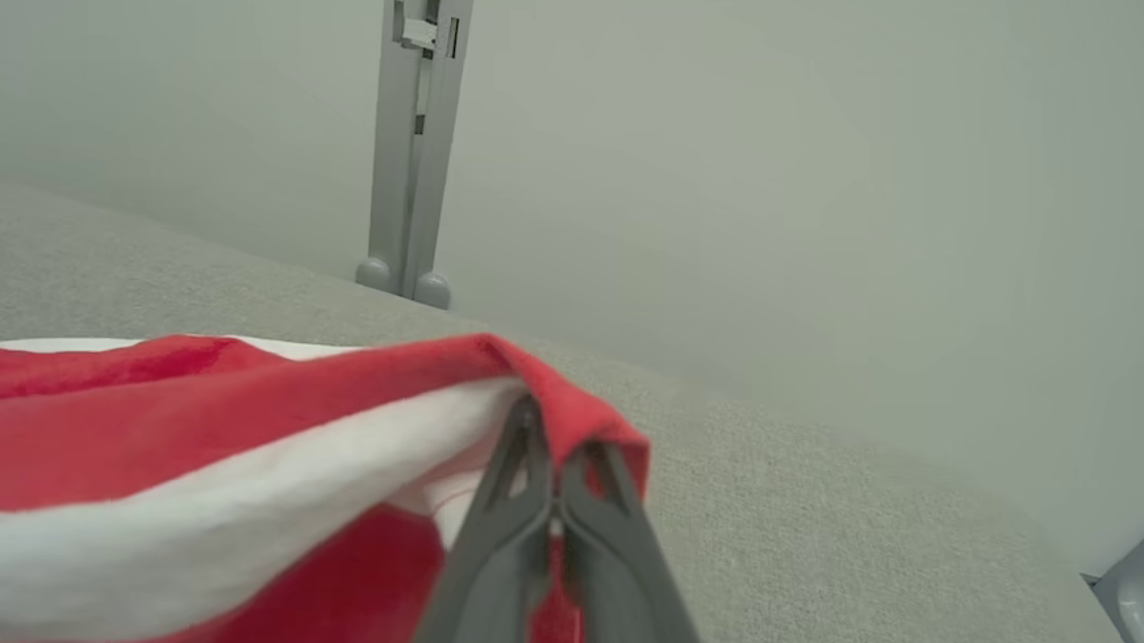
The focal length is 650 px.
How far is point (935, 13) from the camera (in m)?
0.53
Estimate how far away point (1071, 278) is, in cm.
62.0
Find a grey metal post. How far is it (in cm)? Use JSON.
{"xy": [412, 90], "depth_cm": 63.3}
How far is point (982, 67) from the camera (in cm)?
54.1
